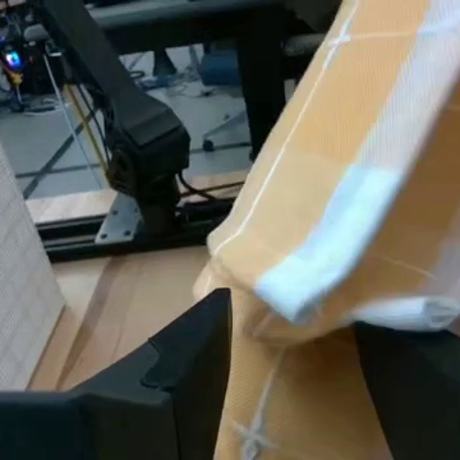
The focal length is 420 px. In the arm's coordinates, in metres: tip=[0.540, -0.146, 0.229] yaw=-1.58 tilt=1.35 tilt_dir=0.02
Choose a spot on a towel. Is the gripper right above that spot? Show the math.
Towel: at (284, 371)
Spot straight below the gripper: (294, 306)
Gap right in the image ≈ -0.004 m
Gap up in the image ≈ -0.010 m
Image right, in the arm's axes = (cos(yaw), sin(yaw)) = (cos(-1.58), sin(-1.58)) = (-0.009, -1.000)
Image up, in the arm's axes = (-sin(yaw), cos(yaw)) = (1.000, -0.009)
Move = gap right * image right + gap up * image up = -0.004 * (-0.009, -1.000) + (-0.010) * (1.000, -0.009) = (-0.010, 0.004) m
Target = tip + move = (0.540, -0.146) + (-0.010, 0.004) = (0.530, -0.142) m
Length of the move = sqrt((-0.010)^2 + 0.004^2) = 0.011 m
Lined up (within 0.02 m)? 0.011 < 0.02, so yes
